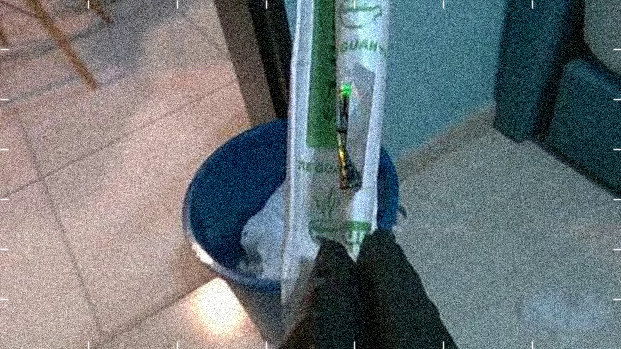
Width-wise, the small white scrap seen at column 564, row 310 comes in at 6.2cm.
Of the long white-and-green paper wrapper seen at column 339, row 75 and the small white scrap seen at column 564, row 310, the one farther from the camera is the small white scrap.
